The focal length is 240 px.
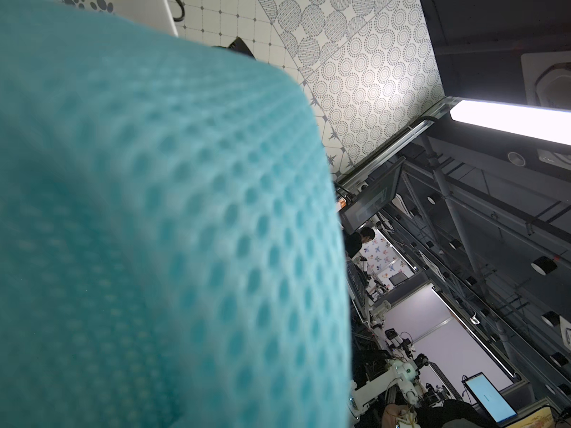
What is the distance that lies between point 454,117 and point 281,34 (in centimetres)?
50.7

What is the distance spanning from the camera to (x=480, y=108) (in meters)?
0.61

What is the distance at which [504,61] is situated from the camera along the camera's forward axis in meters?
2.12

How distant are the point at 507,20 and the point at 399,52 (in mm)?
2273

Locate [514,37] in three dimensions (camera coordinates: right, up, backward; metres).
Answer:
(1.866, 1.347, -1.999)

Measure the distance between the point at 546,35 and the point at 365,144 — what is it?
2109mm

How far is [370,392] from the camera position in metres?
0.89

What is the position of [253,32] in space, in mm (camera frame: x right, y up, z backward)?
(-78, 413, -574)

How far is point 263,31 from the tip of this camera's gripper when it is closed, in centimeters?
67.1

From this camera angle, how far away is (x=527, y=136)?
20.10 inches

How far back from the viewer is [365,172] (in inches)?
31.10

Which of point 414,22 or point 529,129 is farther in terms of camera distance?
point 414,22

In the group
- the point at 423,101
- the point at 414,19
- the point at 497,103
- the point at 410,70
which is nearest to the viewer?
the point at 497,103

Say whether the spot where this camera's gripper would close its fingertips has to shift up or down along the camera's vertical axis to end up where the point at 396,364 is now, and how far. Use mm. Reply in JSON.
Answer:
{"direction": "down", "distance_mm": 438}

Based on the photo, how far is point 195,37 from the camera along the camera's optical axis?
55.9 cm

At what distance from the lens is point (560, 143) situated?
46.7 centimetres

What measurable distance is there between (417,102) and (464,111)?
0.14 m

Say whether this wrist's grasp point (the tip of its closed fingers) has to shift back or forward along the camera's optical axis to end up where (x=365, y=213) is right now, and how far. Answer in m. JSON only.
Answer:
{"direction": "forward", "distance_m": 0.732}

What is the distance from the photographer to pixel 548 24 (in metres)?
1.76

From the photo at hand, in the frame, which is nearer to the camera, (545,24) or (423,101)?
(423,101)

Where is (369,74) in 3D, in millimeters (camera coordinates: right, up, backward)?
(234, 364, -672)

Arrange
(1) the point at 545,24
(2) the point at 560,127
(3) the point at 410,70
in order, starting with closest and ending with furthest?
1. (2) the point at 560,127
2. (3) the point at 410,70
3. (1) the point at 545,24

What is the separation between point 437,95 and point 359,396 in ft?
3.29

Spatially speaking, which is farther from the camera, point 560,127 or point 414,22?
point 414,22

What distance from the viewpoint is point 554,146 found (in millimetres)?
471

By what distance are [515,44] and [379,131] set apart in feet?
7.15

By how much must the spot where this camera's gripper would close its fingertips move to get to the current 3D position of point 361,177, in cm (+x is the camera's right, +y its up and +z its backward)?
(25.0, 16.1, -70.0)
